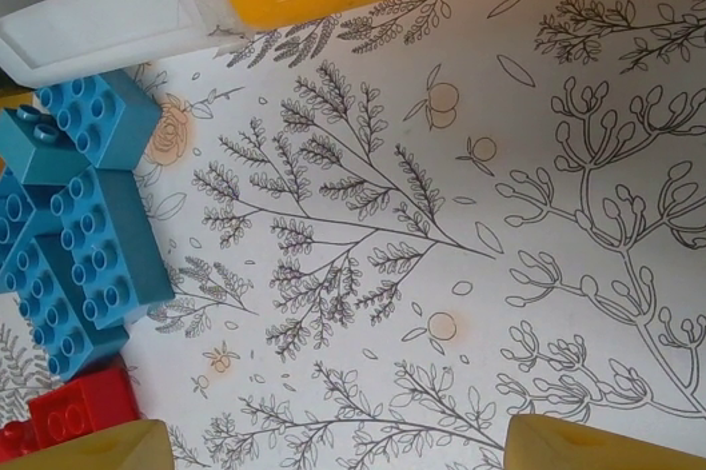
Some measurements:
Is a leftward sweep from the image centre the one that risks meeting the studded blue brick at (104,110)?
yes

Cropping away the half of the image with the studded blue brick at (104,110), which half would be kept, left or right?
right

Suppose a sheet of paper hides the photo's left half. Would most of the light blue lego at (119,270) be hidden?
yes

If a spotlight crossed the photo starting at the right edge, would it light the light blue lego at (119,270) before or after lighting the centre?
after

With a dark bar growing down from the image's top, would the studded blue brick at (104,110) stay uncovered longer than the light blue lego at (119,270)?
no

